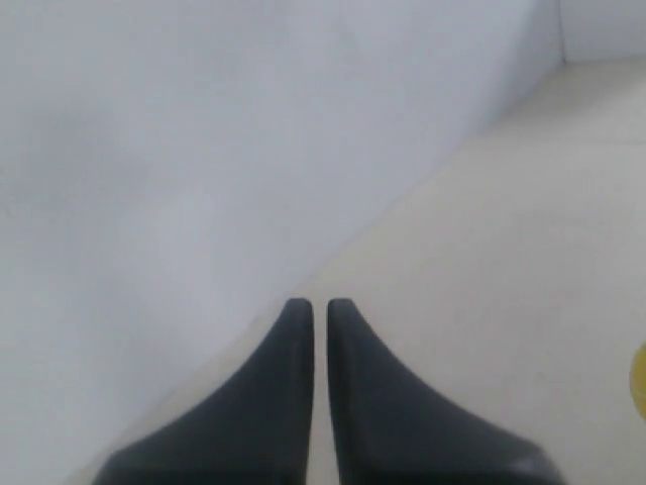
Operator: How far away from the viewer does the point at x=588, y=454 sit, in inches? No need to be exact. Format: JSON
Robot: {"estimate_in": 16}
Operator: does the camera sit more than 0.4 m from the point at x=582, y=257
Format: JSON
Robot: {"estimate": true}
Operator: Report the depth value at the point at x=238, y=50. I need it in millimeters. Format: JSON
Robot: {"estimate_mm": 565}
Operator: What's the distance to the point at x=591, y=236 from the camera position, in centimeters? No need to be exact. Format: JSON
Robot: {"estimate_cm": 64}
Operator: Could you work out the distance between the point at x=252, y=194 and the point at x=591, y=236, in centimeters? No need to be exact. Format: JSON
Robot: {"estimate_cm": 43}
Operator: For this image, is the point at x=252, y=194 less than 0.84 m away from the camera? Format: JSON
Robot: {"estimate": true}
